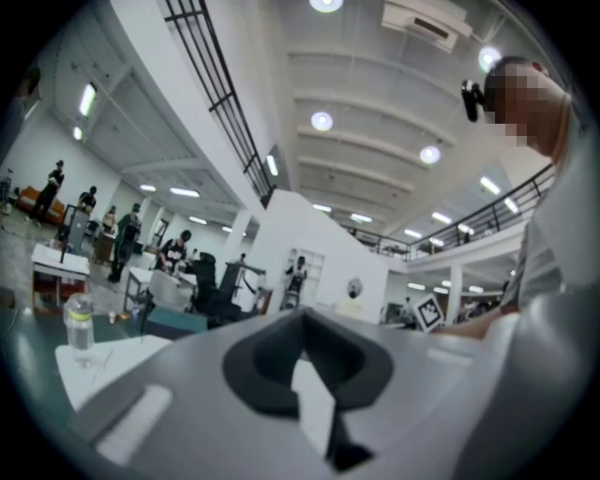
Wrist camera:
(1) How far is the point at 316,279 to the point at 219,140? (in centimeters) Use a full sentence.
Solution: The straight-line distance between the point at 316,279 and the point at 219,140 is 356.5 cm.
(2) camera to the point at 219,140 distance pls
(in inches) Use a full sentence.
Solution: The z-distance from the camera to the point at 219,140 is 69.3 in.
